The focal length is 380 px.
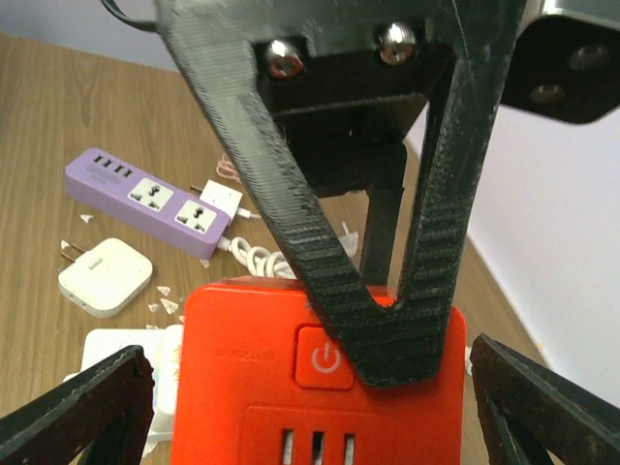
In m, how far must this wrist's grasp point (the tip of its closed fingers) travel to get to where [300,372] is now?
0.022

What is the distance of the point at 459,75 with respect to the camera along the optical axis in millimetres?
69

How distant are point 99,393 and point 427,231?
0.070 meters

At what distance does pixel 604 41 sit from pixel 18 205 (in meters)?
0.427

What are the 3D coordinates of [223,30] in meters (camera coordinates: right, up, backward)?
(-0.015, 0.035, -0.064)

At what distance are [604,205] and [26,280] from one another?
66.1cm

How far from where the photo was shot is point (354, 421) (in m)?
0.074

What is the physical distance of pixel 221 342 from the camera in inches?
2.99

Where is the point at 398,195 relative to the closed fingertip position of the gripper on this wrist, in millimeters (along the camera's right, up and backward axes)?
(33, 48, -49)

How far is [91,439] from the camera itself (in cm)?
6.9

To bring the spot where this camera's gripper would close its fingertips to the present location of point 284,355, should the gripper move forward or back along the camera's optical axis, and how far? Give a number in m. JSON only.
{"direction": "back", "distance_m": 0.020}

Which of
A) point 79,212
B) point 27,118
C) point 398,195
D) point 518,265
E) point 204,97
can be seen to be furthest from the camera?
point 518,265

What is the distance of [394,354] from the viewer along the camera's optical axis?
0.072 meters

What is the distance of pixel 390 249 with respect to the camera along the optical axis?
140 millimetres

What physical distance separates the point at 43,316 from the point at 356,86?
12.98 inches

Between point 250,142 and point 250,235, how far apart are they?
38.0 centimetres

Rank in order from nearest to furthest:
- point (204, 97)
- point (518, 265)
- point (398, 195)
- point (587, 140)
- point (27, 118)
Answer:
point (204, 97)
point (398, 195)
point (27, 118)
point (587, 140)
point (518, 265)

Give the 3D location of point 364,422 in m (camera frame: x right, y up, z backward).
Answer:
(0.010, -0.037, -0.074)

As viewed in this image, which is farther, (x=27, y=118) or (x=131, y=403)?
(x=27, y=118)

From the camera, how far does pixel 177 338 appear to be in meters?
0.244

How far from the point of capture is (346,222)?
1.748 feet

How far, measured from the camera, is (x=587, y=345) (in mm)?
518

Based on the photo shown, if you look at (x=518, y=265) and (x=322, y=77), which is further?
(x=518, y=265)

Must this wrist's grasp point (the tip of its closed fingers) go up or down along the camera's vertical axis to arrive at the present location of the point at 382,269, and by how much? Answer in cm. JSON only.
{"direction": "up", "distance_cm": 2.0}

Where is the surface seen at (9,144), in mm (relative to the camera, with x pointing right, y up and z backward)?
(-307, 90, -380)

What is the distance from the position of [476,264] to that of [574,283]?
5.29 inches

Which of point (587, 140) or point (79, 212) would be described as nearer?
point (79, 212)
